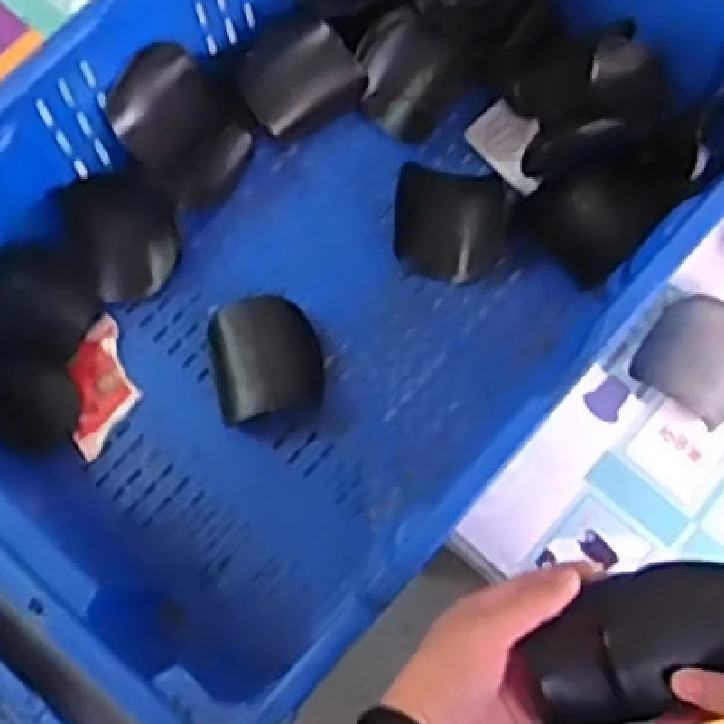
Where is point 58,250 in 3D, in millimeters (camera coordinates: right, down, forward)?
(-238, -89, 847)

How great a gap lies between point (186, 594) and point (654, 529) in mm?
362

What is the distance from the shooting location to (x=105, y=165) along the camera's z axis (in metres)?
0.88

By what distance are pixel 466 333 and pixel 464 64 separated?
0.23 m

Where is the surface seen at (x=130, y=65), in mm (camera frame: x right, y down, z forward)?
(-186, -239, 860)

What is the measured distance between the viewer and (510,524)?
84.5cm

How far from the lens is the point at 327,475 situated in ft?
2.76

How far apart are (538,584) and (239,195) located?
1.384 ft

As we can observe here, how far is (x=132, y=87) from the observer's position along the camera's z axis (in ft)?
2.83

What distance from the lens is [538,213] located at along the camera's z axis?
899 millimetres

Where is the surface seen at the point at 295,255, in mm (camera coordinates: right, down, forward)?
(-55, -89, 890)

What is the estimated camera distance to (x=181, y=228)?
86.4 cm

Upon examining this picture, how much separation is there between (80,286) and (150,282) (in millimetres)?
60

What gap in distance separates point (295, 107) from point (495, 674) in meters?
0.49

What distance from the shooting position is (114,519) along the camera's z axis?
853 mm

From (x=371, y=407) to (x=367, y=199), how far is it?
0.18 meters

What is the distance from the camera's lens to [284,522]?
83.4 cm

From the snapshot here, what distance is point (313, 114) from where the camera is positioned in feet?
2.94
